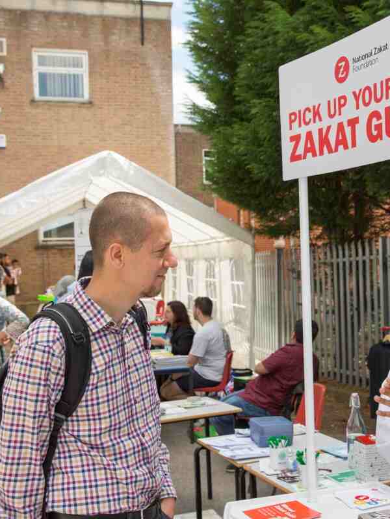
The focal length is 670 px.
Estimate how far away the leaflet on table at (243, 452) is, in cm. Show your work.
Edges: (218, 453), (268, 450)
Real span ≈ 32.2 cm
Span in the image = √((268 - 218)² + (453 - 450)²) = 50 px
Distance from the camera = focal length × real span / span in the image = 670 × 32.2 / 50 = 431.5 cm
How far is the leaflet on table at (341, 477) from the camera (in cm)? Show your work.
Edges: (328, 478), (354, 472)
Real span ≈ 14.1 cm
Span in the image = √((354 - 328)² + (478 - 472)²) = 27 px
Distance from the camera = focal length × real span / span in the image = 670 × 14.1 / 27 = 349.9 cm
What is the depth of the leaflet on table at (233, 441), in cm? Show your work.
Edges: (205, 442), (252, 440)
Real span ≈ 32.3 cm
Span in the image = √((252 - 205)² + (442 - 440)²) = 47 px
Distance from the camera = focal length × real span / span in the image = 670 × 32.3 / 47 = 460.4 cm
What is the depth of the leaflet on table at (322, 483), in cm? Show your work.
Edges: (294, 485), (337, 481)
Real span ≈ 22.6 cm
Span in the image = √((337 - 294)² + (485 - 481)²) = 43 px
Distance from the camera = focal length × real span / span in the image = 670 × 22.6 / 43 = 352.1 cm
